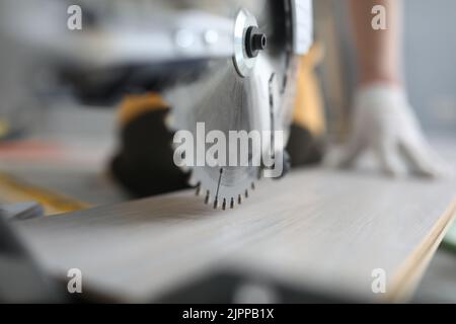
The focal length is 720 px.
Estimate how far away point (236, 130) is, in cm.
76.0
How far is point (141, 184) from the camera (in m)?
1.059
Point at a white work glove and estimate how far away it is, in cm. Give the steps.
Pixel: (390, 134)
Opposite edges: (356, 95), (430, 176)
Apparent span = sqrt((430 - 356)^2 + (176 - 95)^2) = 110 px
Actual span: about 17.0 cm
Depth = focal length * actual span / apparent span = 720 * 17.0 / 110 = 111.3 cm
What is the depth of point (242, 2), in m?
0.768
